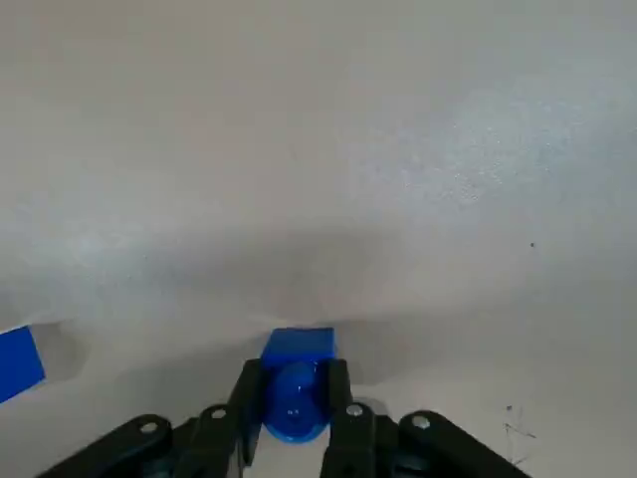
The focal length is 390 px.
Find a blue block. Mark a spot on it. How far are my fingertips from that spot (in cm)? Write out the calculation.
Where the fingertips would meet: at (298, 375), depth ≈ 15.6 cm
Blue block: at (21, 365), depth ≈ 19.3 cm
Ahead = object depth - fingertip depth = 19.3 - 15.6 = 3.7 cm
Right of the fingertips ≈ -14.2 cm
Down from the fingertips ≈ 0.9 cm
Straight-line distance = √(ahead² + right² + down²) = √(3.7² + (-14.2)² + 0.9²) = 14.7 cm
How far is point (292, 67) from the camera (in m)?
0.19
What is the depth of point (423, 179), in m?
0.19
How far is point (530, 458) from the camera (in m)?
0.19
